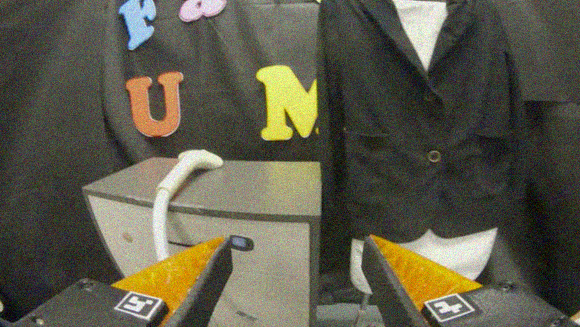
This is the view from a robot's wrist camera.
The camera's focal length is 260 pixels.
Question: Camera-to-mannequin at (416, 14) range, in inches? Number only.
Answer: 15.7

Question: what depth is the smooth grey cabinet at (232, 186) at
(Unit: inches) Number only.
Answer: 20.8

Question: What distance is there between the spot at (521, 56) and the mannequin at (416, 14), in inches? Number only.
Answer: 19.1

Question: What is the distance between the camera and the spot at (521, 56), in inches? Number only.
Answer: 20.0

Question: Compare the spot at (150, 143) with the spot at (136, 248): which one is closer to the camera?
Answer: spot at (136, 248)

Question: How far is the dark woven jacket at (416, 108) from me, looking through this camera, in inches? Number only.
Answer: 17.0

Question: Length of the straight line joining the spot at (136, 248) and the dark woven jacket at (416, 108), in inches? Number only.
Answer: 26.3

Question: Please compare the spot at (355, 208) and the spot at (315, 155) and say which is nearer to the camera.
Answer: spot at (355, 208)

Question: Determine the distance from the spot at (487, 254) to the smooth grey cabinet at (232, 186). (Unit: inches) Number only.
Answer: 23.1

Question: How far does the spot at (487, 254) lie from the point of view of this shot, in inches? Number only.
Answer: 16.8

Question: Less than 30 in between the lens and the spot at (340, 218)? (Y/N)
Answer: Y

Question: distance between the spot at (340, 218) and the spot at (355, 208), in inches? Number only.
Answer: 2.6

